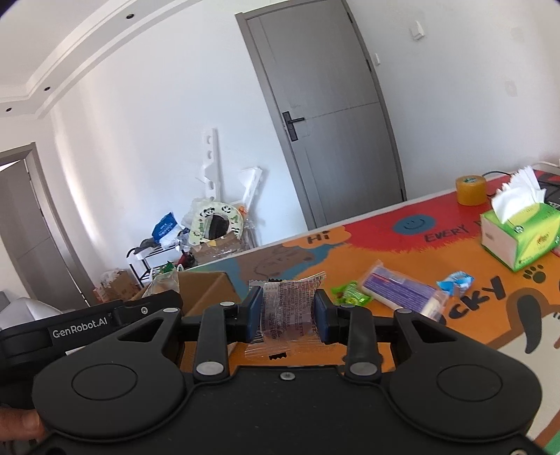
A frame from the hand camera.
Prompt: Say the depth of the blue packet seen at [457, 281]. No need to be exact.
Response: approx. 262 millimeters

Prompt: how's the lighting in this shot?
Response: bright and fairly even

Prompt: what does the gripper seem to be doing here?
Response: picking up packets and wrappers

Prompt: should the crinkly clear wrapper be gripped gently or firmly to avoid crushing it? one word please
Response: gently

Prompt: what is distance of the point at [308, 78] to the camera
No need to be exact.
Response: approx. 1670 millimeters

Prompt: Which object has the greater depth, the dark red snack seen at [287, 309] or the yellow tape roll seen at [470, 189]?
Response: the yellow tape roll

